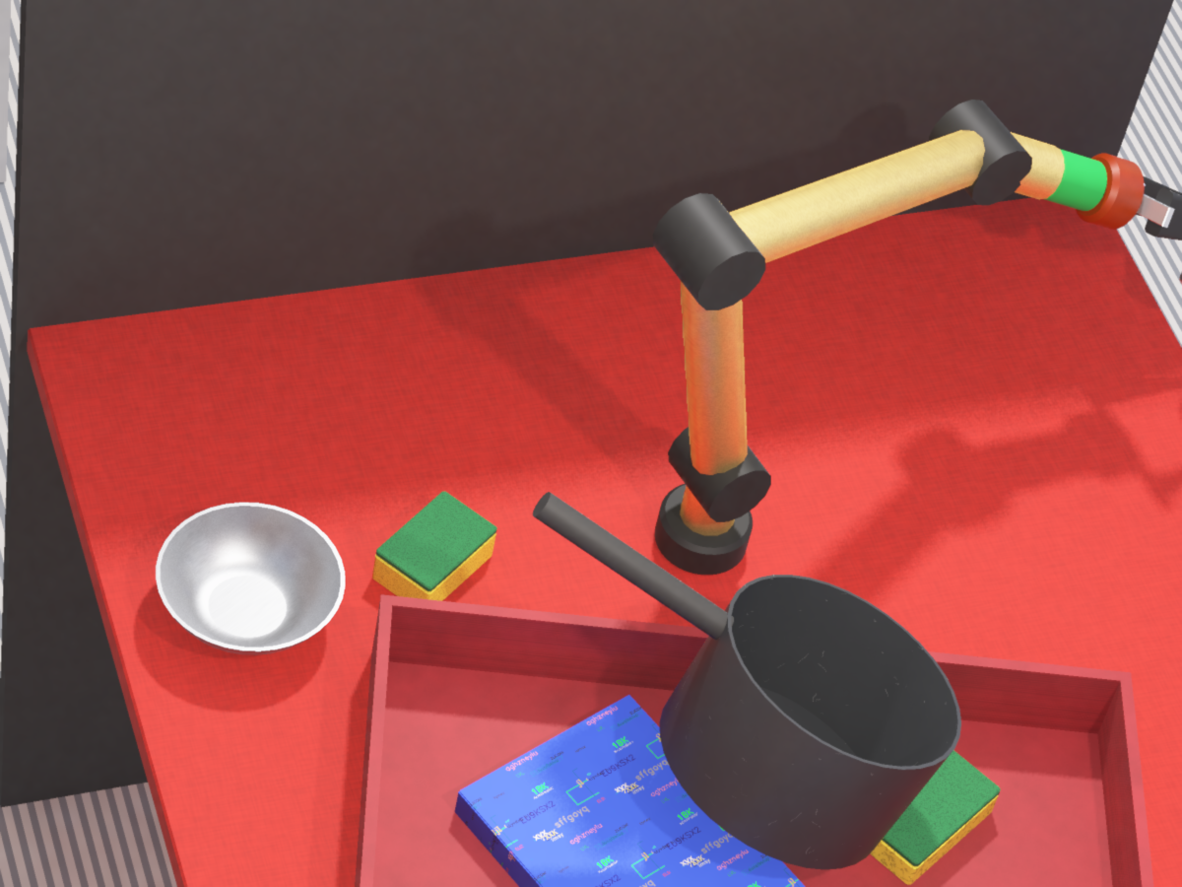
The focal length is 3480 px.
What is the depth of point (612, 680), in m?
2.773
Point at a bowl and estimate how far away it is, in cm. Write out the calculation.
Location: (250, 578)
Edges: (157, 579), (344, 579)
Apparent span = 344 - 157 = 187 px
Real span: about 14.7 cm
Distance = focal length * real span / apparent span = 3480 * 14.7 / 187 = 273.6 cm
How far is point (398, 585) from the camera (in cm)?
279.5
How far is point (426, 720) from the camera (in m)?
2.726
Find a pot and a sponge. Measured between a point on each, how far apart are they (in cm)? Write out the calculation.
Pot: pixel (815, 682), depth: about 272.5 cm
Sponge: pixel (434, 550), depth: about 279.6 cm
Difference in the image plane: about 31.8 cm
Depth difference = 279.6 - 272.5 = 7.1 cm
Distance = sqrt(difference in the image plane^2 + depth difference^2) = sqrt(31.8^2 + 7.1^2) = 32.6 cm
